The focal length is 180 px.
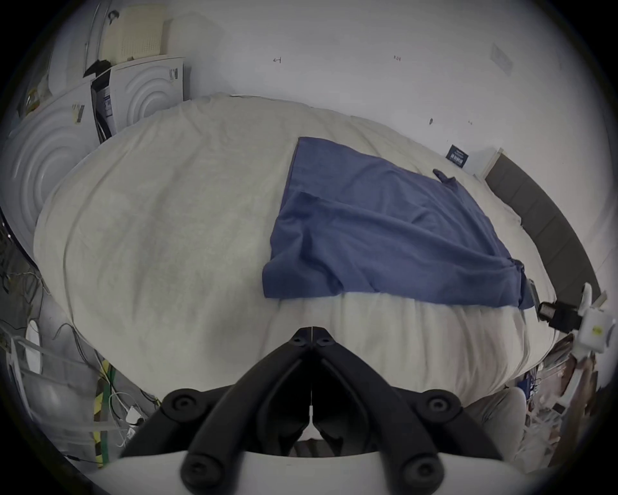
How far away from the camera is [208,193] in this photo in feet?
0.730

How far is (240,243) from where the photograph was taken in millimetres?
187

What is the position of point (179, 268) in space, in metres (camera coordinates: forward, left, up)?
(0.155, 0.131, -0.021)

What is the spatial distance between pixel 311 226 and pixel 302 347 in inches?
5.87

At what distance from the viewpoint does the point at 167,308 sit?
130 millimetres

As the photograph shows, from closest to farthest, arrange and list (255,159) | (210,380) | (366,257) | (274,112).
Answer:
(210,380) → (366,257) → (255,159) → (274,112)

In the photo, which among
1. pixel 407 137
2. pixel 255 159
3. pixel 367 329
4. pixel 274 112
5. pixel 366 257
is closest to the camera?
pixel 367 329

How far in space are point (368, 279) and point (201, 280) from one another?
0.167 metres

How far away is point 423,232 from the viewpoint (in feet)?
0.739

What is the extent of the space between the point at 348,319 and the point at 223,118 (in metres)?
0.620

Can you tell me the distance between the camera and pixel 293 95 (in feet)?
2.727

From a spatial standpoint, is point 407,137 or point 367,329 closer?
point 367,329

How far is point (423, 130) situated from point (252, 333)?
1.320 metres

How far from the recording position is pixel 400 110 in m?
0.797

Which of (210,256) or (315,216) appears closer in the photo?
(210,256)

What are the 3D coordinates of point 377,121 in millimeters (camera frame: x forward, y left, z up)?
(883, -409, 763)

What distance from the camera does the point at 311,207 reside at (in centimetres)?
22.4

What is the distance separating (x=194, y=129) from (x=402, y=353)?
609 mm

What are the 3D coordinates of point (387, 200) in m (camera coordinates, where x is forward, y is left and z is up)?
(0.293, -0.134, 0.081)

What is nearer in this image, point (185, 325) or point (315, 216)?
point (185, 325)

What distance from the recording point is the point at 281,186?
0.254 meters

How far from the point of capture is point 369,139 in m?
0.518

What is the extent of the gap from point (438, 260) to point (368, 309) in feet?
0.475
